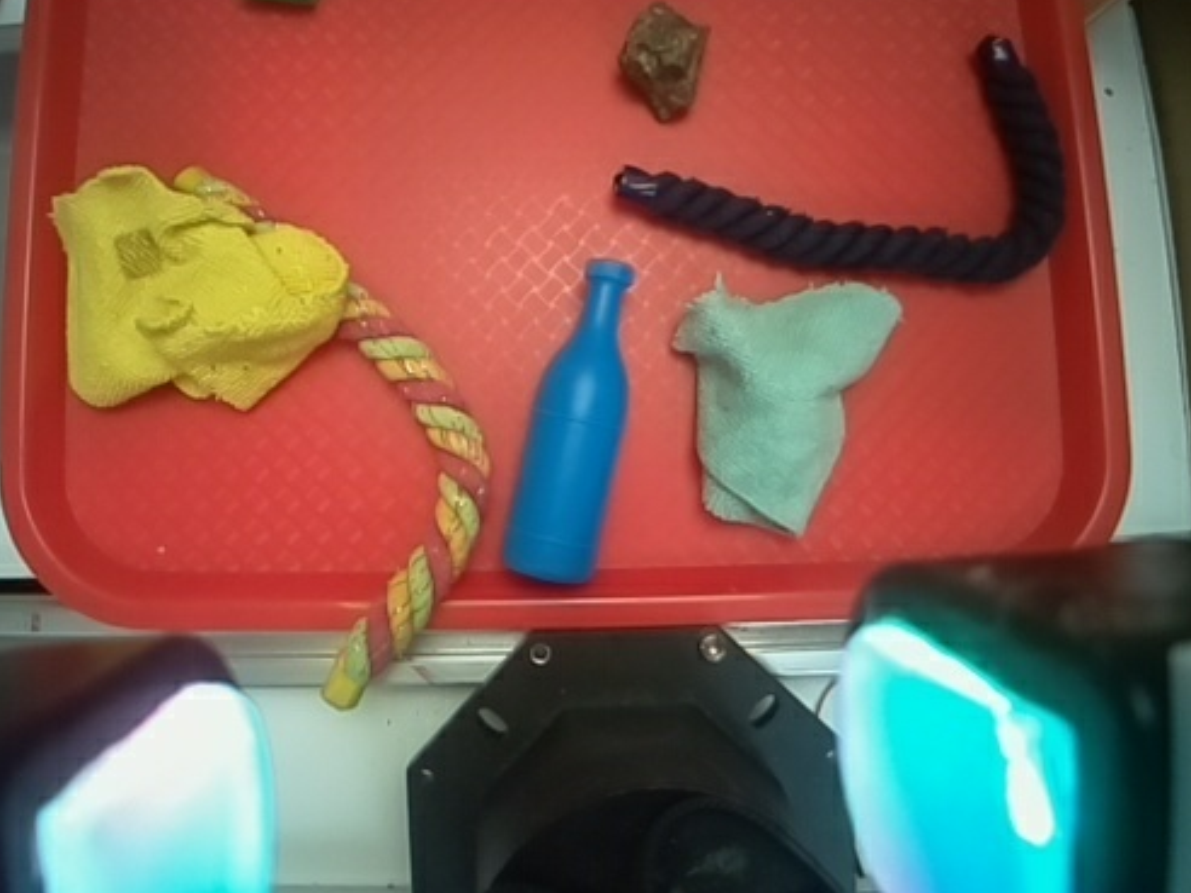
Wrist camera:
the tray depth estimate - 31.4 cm
sensor-to-rock distance - 30.0 cm
width of the rock in scene - 3.1 cm
